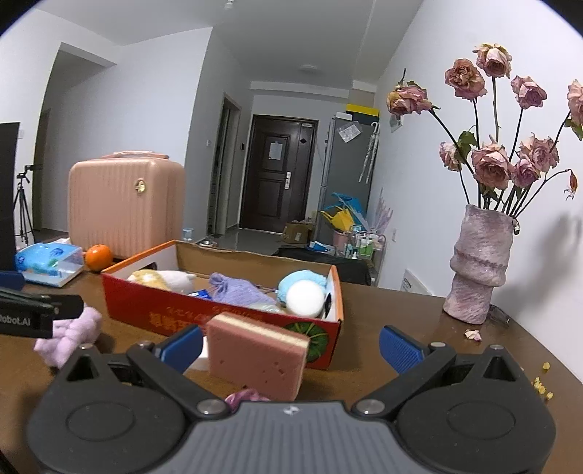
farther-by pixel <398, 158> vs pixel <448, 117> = 87.5cm.
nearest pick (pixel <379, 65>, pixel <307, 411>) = Pixel <307, 411>.
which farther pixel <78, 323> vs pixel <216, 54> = Pixel <216, 54>.
